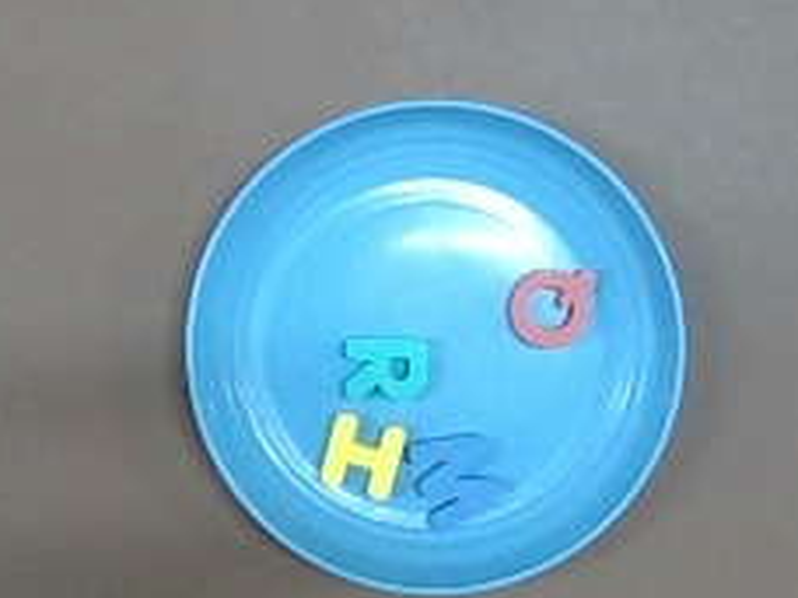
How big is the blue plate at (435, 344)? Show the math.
Physical span ≈ 19.8 cm
Edge pixels: (187, 347), (684, 347)
Apparent span = 684 - 187 = 497 px
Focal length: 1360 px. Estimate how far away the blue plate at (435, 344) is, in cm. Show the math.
Distance from the camera = focal length × physical span / apparent span = 1360 × 19.8 / 497 = 54.2 cm
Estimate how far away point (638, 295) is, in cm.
54.4
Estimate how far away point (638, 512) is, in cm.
56.2
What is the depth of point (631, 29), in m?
0.547
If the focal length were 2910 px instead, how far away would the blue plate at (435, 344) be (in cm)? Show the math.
Distance from the camera = focal length × physical span / apparent span = 2910 × 19.8 / 497 = 115.9 cm
